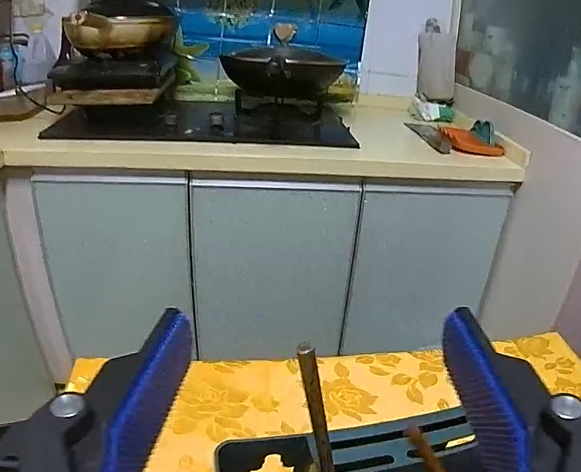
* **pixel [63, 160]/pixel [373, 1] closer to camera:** pixel [63, 160]
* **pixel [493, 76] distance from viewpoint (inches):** 43.1
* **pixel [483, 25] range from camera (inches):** 44.0
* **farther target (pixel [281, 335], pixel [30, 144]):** pixel [281, 335]
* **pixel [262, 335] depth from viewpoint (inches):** 43.7
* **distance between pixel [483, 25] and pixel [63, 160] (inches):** 45.6
